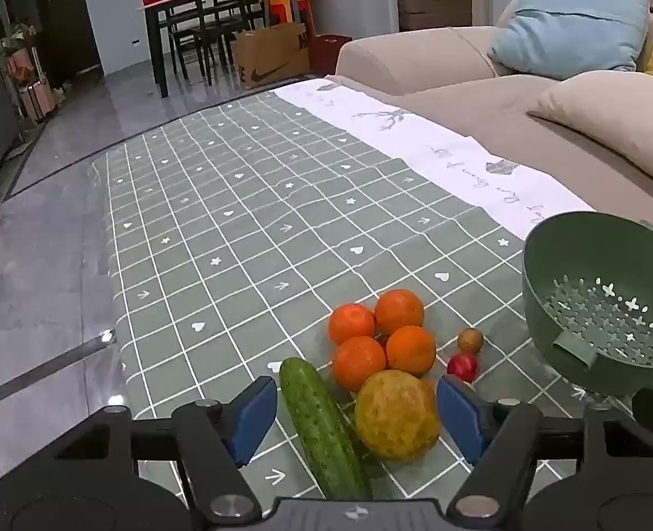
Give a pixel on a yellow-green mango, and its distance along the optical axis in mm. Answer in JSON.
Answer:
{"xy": [397, 415], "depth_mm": 264}

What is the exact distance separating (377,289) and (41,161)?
2.880 m

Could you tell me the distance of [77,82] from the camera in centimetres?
431.8

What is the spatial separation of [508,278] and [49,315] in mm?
1303

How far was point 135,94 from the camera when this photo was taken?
124.49 inches

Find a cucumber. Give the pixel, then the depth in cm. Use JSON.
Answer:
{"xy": [323, 432], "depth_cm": 28.5}

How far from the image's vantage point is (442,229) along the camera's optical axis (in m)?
0.498

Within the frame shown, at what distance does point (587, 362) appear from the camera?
0.241 m

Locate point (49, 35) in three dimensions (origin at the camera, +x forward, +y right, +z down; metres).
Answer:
(3.791, -3.519, -2.897)

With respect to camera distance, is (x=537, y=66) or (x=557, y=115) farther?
(x=537, y=66)

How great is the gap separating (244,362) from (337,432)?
13.5 cm

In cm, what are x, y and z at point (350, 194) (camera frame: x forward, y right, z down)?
(58.6, 3.3, -10.0)

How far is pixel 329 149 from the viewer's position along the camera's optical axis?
708 mm

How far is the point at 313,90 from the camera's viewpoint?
100.1 cm

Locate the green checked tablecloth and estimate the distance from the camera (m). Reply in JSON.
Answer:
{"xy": [242, 224], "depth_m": 0.562}

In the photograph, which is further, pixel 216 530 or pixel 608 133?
pixel 608 133

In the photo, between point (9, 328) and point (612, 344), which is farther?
point (9, 328)

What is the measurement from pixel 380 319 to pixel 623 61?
97.6 cm

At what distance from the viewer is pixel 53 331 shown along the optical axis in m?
1.064

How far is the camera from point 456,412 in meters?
0.115

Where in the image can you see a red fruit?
[463,366]

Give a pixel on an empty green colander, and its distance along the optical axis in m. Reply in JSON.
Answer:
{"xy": [617, 309], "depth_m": 0.366}
